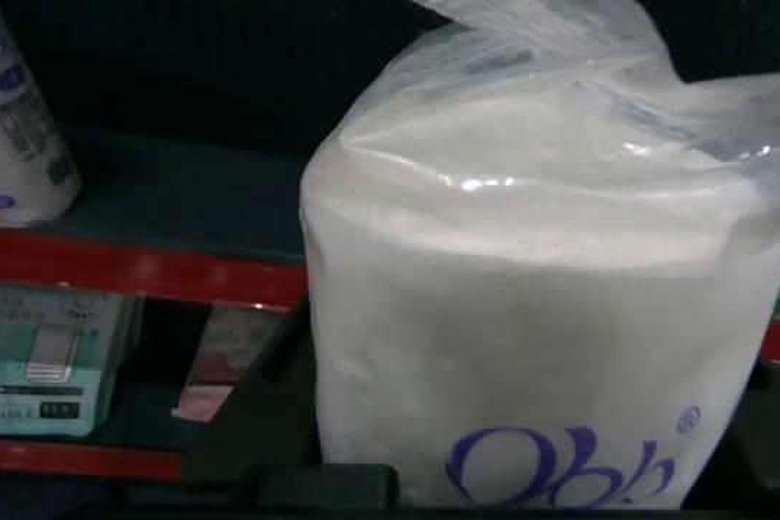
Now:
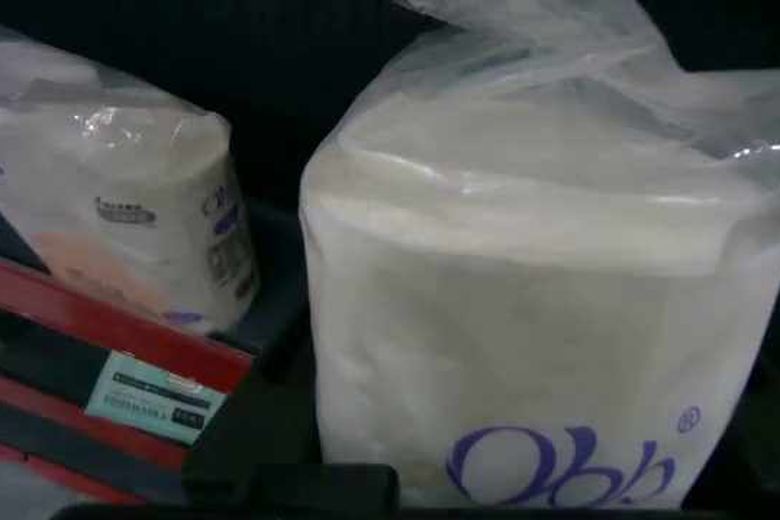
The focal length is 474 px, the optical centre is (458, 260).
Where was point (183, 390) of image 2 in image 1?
[47, 382]
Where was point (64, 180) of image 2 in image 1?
out of view
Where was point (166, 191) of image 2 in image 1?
out of view
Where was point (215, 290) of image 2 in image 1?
[19, 164]
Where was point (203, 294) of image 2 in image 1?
[7, 169]
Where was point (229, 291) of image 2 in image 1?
[40, 171]
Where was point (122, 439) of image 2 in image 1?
out of view
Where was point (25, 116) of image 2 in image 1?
out of view
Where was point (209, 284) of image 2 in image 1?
[10, 155]
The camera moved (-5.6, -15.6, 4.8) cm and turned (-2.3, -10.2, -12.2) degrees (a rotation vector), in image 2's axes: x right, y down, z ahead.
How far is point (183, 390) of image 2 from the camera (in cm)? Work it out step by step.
Match in image 1: (47, 382)
Lens distortion: small
Without the rotation = (47, 382) rotated by (2.3, 10.2, 12.2) degrees = (166, 279)
Shift in y = 279 - 390 = -111 px
Pixels from centre = 279 - 260 = 19 px
Depth = (focal length · move down - pixels from centre · move ahead) / shift = (474 · (-15.6) - 19 · 4.8) / (-111) = (-7394.4 - 91.2) / (-111) = -7485.6 / (-111) = 67.4 cm
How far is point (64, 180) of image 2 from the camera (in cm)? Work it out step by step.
Match in image 1: out of view, so can't triangulate
Estimated depth ≈ 23.2 cm
